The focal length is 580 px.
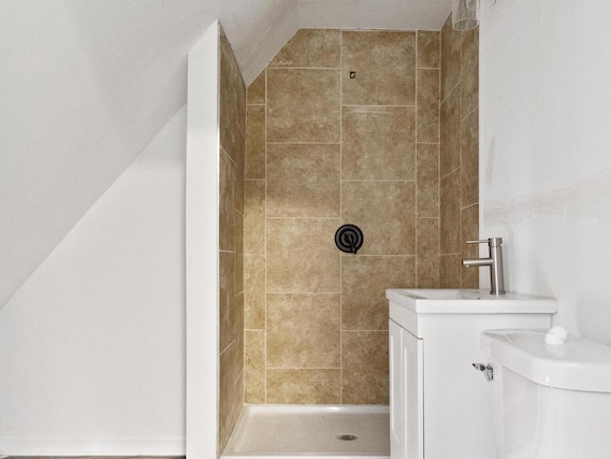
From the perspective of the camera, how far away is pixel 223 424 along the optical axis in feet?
8.23

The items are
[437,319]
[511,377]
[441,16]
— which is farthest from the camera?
[441,16]

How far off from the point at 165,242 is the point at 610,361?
203 centimetres

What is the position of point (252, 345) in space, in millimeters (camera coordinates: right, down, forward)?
(-304, 671, 3357)

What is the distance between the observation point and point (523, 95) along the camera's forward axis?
79.3 inches

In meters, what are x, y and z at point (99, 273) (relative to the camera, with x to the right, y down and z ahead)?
(-0.96, 0.20, 2.69)

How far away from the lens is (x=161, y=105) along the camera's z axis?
2.53m

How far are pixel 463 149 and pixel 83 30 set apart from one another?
6.14 ft

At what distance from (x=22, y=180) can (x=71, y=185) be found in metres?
0.39

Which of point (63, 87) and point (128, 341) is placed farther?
point (128, 341)

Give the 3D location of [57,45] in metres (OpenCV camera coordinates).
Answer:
(-0.69, -0.51, 1.60)

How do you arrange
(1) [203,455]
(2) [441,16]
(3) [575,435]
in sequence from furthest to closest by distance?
(2) [441,16], (1) [203,455], (3) [575,435]

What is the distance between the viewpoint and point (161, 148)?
8.91 feet

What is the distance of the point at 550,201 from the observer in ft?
5.84

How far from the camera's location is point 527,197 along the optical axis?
1.96 meters

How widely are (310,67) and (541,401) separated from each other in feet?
8.69

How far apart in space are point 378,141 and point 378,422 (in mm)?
1581

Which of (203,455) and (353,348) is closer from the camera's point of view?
(203,455)

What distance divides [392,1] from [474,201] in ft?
3.83

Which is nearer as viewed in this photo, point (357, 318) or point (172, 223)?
point (172, 223)

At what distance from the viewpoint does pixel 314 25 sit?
3368 millimetres

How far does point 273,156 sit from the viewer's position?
339 centimetres

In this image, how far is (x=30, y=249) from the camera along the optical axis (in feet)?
8.06
